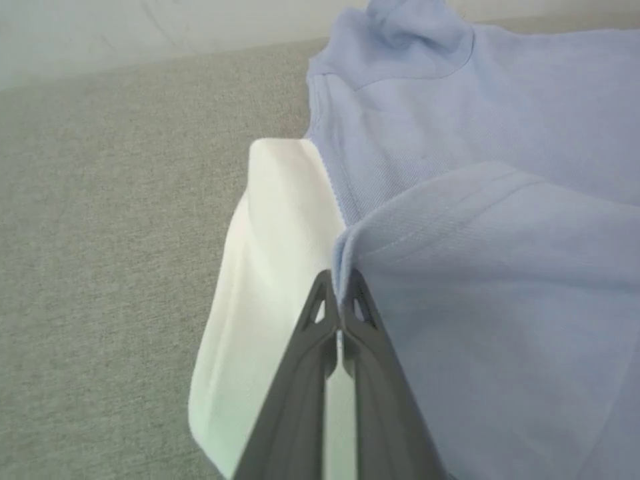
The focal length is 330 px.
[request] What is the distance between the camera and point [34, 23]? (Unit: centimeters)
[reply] ~35.5 cm
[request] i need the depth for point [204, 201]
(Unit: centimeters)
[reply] ~18.5 cm
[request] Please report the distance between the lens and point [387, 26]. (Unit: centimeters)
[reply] ~23.5 cm
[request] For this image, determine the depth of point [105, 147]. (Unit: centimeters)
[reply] ~21.6 cm
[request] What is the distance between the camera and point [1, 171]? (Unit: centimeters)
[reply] ~21.5 cm
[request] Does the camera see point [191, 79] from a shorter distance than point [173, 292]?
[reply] No
